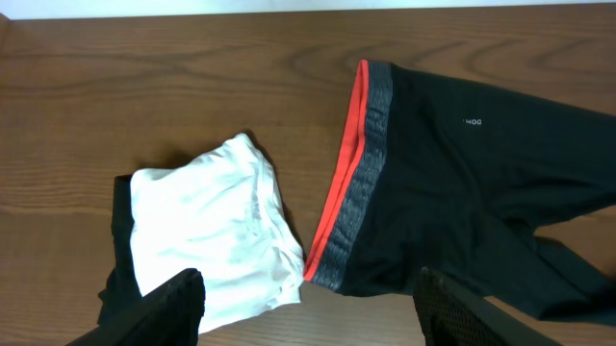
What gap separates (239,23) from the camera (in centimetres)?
54.2

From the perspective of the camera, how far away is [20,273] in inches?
18.38

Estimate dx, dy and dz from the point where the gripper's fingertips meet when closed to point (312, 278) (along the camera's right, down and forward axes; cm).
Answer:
(0.4, 10.9, 32.8)

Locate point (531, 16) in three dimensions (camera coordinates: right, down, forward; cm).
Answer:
(36.4, -25.7, 50.8)

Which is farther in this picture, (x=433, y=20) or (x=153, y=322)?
(x=433, y=20)

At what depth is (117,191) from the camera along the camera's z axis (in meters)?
0.42

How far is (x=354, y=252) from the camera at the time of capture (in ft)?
1.44

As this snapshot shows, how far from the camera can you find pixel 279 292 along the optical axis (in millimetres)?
416

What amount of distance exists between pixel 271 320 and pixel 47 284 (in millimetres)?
342

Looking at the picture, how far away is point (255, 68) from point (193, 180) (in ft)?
0.73

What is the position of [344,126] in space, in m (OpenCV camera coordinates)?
(0.052, -0.073, 0.487)

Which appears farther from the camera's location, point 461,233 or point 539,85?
point 539,85

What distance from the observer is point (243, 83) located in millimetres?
514

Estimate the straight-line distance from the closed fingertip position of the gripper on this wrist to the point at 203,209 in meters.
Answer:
0.33

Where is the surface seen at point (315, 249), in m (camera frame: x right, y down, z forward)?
(0.007, 0.108, 0.442)

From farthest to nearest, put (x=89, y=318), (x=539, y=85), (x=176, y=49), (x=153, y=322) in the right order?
(x=176, y=49)
(x=539, y=85)
(x=89, y=318)
(x=153, y=322)

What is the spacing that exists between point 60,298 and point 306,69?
51.0cm

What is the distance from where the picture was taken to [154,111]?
1.685ft

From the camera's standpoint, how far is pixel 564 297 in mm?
405

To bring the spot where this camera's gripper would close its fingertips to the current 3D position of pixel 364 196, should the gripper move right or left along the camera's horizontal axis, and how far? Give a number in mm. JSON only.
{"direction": "right", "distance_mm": 79}

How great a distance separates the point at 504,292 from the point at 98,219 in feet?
1.96

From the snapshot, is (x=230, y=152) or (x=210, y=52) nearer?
(x=230, y=152)

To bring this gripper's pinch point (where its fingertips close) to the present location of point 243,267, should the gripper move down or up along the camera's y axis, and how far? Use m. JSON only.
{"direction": "down", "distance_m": 0.084}

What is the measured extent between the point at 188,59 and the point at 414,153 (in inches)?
15.95

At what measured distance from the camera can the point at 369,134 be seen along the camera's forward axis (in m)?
0.47

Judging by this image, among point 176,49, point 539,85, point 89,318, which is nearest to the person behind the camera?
point 89,318

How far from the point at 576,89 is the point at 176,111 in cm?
63.0
